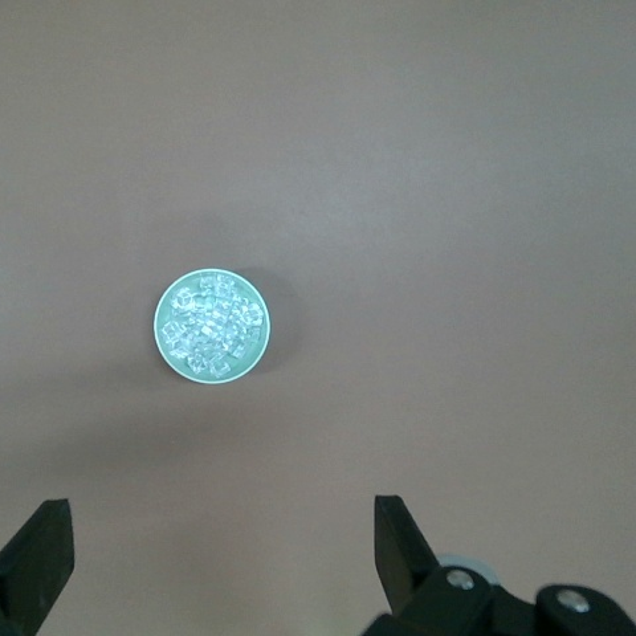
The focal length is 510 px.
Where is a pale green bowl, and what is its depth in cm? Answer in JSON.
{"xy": [244, 365], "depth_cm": 60.6}
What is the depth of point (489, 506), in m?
0.669
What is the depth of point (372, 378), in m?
0.653
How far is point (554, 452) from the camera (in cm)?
66.1
